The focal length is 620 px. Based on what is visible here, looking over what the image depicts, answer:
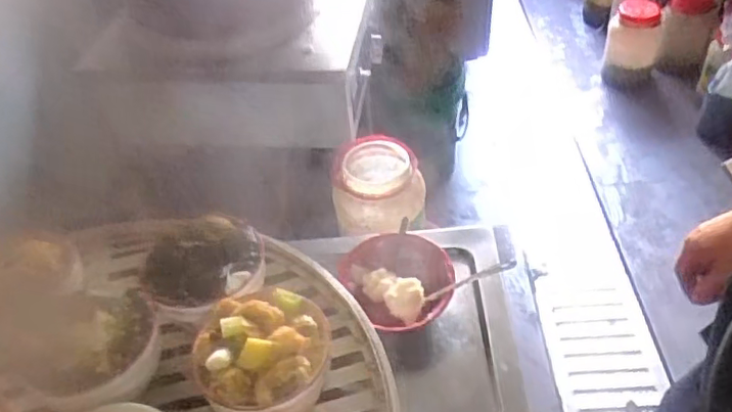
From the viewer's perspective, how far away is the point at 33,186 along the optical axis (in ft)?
5.03

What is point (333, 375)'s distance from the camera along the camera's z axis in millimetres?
663

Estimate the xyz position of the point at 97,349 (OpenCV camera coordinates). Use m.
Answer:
(-0.261, 0.139, 0.614)

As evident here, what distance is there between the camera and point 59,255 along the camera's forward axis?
2.434ft

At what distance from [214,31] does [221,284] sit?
0.77 metres

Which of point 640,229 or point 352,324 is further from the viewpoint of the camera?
point 640,229

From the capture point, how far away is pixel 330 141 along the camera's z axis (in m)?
1.43

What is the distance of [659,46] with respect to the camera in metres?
2.33

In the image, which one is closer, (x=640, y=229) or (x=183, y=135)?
(x=183, y=135)

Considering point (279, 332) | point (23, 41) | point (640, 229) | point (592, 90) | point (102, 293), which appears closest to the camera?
point (279, 332)

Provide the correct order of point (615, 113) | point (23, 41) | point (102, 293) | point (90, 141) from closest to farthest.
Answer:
point (102, 293) → point (23, 41) → point (90, 141) → point (615, 113)

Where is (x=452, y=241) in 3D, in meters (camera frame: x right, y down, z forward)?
(0.141, 0.058, 1.011)

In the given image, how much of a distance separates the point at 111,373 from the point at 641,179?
69.70 inches

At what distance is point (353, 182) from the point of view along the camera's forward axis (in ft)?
3.89

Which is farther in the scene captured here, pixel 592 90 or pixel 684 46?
pixel 592 90

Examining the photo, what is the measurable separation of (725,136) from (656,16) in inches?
23.22

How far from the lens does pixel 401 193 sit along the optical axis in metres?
1.21

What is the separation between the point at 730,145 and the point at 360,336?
1736 mm

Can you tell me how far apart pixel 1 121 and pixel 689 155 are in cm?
194.2

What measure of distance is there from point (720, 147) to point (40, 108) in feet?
6.39

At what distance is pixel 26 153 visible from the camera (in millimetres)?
1499

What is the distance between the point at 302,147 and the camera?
4.674 feet

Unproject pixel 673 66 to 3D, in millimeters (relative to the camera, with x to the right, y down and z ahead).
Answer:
(1194, -540, 2372)
